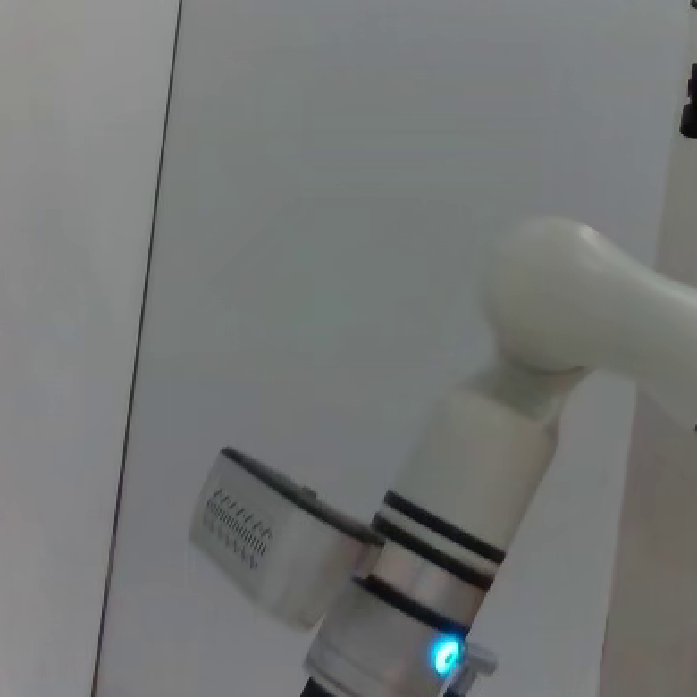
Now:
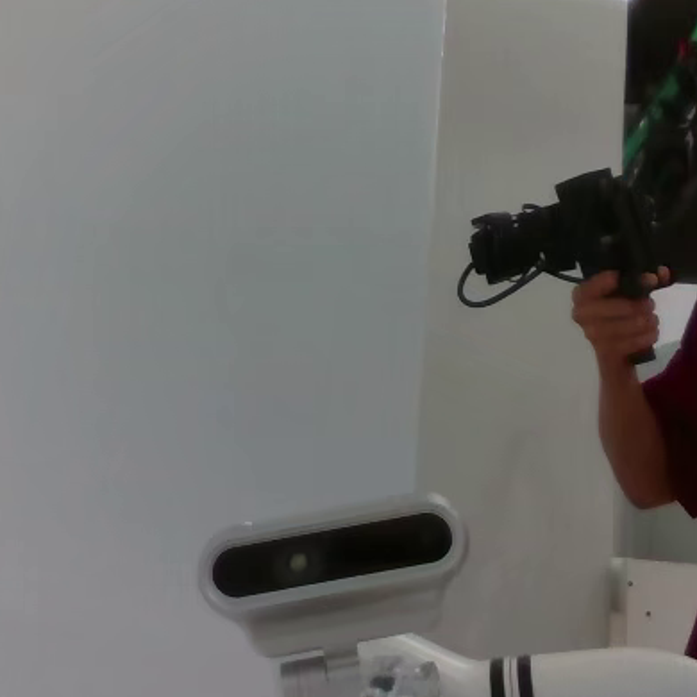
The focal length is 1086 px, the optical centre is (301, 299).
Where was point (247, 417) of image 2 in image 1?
[476, 203]
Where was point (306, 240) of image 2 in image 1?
[548, 13]
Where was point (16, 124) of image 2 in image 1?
out of view
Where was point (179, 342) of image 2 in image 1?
[408, 124]
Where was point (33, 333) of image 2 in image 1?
[263, 113]
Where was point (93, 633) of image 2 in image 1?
[322, 403]
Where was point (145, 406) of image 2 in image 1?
[373, 189]
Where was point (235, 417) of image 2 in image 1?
[463, 202]
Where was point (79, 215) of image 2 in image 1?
out of view
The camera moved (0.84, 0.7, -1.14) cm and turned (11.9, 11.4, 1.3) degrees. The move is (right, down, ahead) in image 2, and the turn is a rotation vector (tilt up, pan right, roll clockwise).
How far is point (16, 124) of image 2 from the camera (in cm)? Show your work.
In image 1: out of view, so can't triangulate
Depth by eye ≈ 90.1 cm
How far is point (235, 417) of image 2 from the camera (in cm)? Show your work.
In image 1: (463, 202)
Lens distortion: small
Corrected for the turn = (463, 202) rotated by (-11.9, -11.4, -1.3) degrees = (245, 428)
Parallax in y = 428 - 417 = 11 px
Pixels from centre = 428 - 299 = 129 px
Depth = (focal length * move down - pixels from centre * move ahead) / parallax = (1086 * 0.7 - 129 * (-1.14)) / 11 = (760.2 - (-147.06)) / 11 = 907.26 / 11 = 82.5 cm
